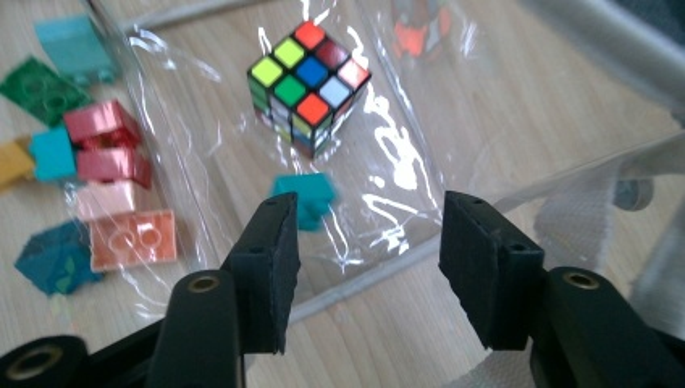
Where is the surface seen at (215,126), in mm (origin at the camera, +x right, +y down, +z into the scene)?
(-93, -49, 258)

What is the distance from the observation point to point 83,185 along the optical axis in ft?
0.704

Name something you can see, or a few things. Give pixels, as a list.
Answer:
- teal block (304, 198)

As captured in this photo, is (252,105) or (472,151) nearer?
(252,105)

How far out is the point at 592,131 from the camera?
0.313 meters

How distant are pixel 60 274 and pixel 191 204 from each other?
8.3 centimetres

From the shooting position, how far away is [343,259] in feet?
0.831

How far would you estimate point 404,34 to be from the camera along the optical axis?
11.83 inches

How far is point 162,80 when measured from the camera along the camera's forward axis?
0.259 metres

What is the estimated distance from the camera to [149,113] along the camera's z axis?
253 mm

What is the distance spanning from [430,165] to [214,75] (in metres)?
0.181

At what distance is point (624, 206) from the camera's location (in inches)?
11.93

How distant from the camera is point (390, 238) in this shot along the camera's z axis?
26.2 centimetres

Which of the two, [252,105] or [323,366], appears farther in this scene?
[252,105]

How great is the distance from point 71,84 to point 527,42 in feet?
1.196

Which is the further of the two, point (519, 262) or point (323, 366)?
point (323, 366)

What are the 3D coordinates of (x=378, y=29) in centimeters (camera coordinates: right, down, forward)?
(3.1, -13.9, 29.7)

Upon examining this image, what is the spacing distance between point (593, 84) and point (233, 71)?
0.322m
